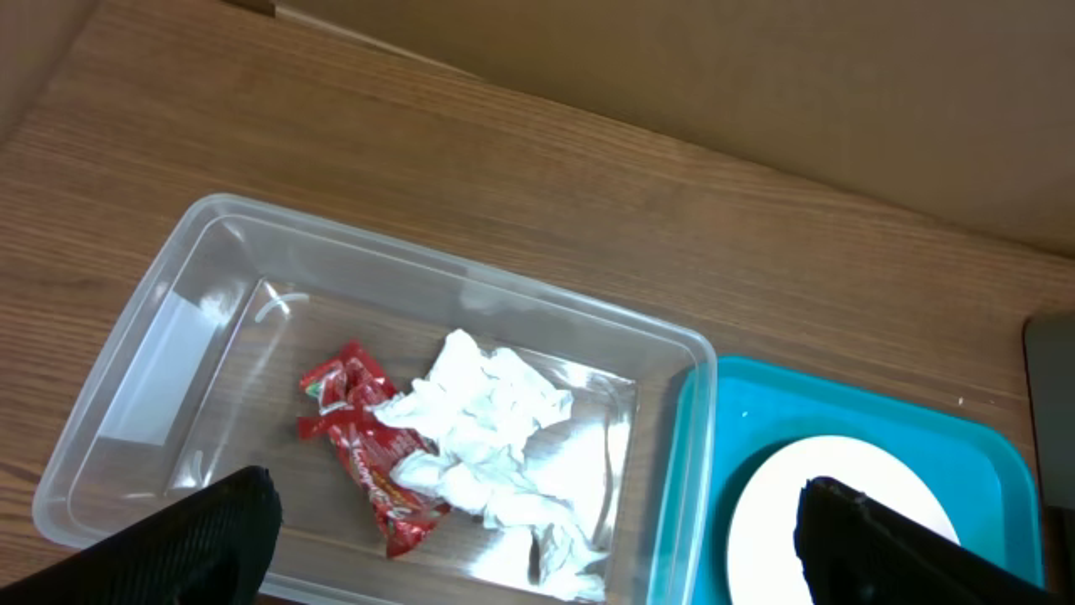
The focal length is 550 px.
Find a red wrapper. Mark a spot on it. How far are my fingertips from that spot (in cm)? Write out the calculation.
Where the fingertips would meet: pixel (533, 497), depth ≈ 9.5 cm
Red wrapper: pixel (363, 446), depth ≈ 33.4 cm
Forward = object depth - fingertip depth = 33.4 - 9.5 = 23.9 cm
Right of the fingertips ≈ -10.7 cm
Down from the fingertips ≈ 5.3 cm
Straight-line distance = √(forward² + right² + down²) = √(23.9² + (-10.7)² + 5.3²) = 26.7 cm
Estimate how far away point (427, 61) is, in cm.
48.6
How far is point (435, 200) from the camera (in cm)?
44.3
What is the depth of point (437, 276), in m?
0.33
